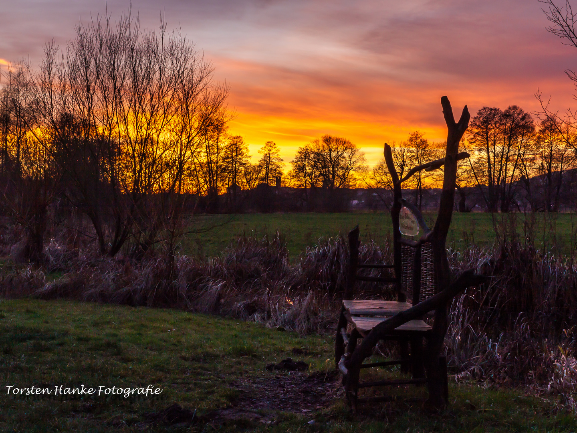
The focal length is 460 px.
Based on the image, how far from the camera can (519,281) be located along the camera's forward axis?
6.84 m

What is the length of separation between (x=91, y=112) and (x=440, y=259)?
11.4 m

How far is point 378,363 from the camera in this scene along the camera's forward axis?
4.05 metres

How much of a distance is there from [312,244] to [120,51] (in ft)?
27.9

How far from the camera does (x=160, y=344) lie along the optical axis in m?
5.91

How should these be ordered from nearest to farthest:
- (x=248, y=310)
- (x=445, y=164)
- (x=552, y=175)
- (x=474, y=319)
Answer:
(x=445, y=164)
(x=474, y=319)
(x=248, y=310)
(x=552, y=175)

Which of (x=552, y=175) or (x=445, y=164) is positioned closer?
(x=445, y=164)

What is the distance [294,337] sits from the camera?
6.88 metres

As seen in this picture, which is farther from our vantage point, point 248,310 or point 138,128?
point 138,128

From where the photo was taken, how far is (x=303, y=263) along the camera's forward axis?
31.8 feet

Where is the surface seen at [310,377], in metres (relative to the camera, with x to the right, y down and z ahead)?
(0.23, 1.73, 4.91)

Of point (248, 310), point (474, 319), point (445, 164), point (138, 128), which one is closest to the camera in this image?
point (445, 164)

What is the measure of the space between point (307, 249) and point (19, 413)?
23.2ft

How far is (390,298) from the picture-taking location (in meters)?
8.50

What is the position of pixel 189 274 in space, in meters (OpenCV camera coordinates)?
(-2.05, 1.20, 9.45)

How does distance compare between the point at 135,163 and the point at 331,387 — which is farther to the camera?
the point at 135,163

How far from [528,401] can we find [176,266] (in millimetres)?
7074

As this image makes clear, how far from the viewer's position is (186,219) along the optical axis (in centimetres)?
1040

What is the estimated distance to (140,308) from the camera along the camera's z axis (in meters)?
8.44

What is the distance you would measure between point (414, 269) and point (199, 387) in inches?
95.0

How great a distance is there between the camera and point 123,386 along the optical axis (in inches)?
168

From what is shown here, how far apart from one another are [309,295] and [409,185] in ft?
102

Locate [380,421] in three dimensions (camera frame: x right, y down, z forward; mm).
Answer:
(724, 1614, 3598)
